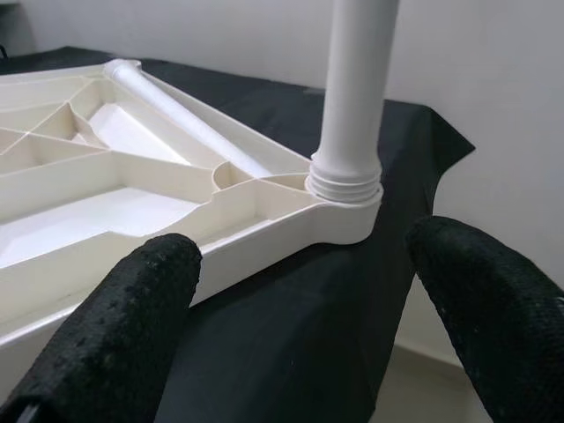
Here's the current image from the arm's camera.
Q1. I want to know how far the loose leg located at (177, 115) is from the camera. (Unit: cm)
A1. From where the picture was taken, the loose leg located at (177, 115) is about 37.7 centimeters away.

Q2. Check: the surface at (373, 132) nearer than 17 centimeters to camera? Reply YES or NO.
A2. NO

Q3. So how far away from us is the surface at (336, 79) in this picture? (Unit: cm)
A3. The surface at (336, 79) appears at a camera distance of 23.0 centimeters.

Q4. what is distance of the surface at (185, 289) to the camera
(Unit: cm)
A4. In camera coordinates, the surface at (185, 289) has a depth of 8.9 centimeters.

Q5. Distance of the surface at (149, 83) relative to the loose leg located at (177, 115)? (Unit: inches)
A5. The distance separating the loose leg located at (177, 115) and the surface at (149, 83) is roughly 4.0 inches.

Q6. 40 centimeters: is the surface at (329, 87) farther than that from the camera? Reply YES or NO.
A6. NO

